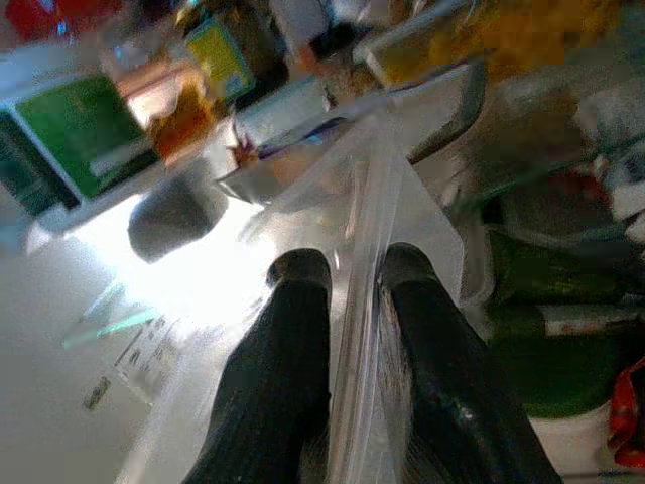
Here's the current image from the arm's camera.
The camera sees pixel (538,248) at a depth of 11.4 inches.
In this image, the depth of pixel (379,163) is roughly 4.6 inches.
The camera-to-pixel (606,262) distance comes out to 10.5 inches.
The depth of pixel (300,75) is 13.1 inches.
